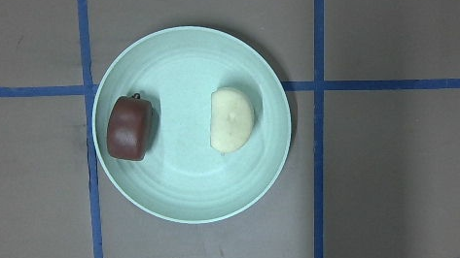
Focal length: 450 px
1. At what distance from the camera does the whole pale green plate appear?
47.7 cm
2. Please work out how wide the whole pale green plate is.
20.2 cm
